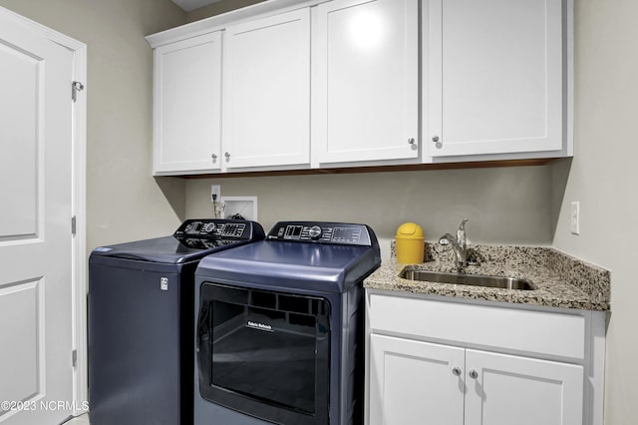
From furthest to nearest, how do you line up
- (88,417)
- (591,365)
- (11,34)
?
(88,417) → (11,34) → (591,365)

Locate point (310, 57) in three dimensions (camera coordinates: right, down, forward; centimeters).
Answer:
(-5, -84, 174)

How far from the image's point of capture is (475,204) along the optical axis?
69.4 inches

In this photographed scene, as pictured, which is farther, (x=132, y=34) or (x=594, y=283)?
(x=132, y=34)

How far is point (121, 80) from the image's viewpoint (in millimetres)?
2082

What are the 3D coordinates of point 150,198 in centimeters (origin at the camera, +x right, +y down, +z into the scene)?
(-121, -10, 231)

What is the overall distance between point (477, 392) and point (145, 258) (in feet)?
5.00

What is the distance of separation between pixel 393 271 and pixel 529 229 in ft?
2.48

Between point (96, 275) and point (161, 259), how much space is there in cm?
48

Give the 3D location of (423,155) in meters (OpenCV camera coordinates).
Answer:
(0.50, -0.27, 1.54)

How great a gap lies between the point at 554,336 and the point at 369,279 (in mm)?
671

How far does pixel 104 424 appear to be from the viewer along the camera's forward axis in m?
1.65

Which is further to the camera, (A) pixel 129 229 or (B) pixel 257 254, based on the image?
(A) pixel 129 229

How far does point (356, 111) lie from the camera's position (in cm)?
165

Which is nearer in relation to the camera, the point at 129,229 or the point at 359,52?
the point at 359,52

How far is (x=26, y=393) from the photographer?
160 cm

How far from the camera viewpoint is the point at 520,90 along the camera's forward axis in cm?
136

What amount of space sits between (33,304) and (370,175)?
1.94 m

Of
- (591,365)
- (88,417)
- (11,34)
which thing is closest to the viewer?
(591,365)

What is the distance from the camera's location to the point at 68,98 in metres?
1.79

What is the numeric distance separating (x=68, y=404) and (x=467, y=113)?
259cm

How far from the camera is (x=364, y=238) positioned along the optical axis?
177cm

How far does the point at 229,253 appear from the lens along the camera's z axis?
156 centimetres
